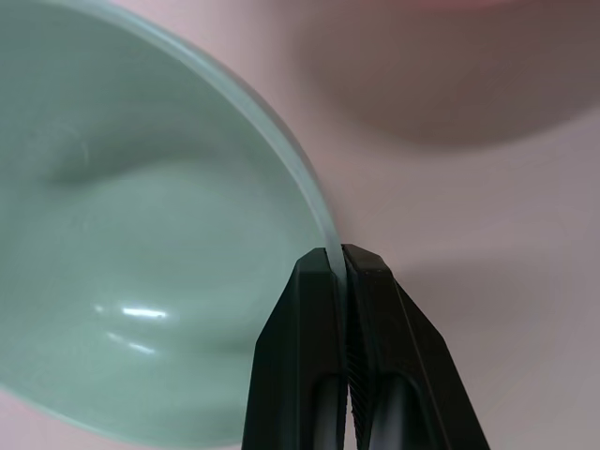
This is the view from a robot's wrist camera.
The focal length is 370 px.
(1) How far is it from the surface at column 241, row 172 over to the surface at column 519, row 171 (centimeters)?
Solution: 8.7 cm.
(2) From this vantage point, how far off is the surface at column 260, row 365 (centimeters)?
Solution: 6.4 cm.
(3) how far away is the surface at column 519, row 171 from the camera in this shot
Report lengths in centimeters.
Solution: 11.6 cm.
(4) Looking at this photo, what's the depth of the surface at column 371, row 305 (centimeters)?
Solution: 6.9 cm.
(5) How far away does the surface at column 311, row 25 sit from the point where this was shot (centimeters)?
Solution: 13.7 cm.
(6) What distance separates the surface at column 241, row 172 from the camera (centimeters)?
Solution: 11.0 cm.
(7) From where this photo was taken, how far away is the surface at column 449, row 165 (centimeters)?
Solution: 12.5 cm.
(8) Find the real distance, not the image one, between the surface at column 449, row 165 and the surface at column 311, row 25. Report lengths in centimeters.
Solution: 7.2 cm.
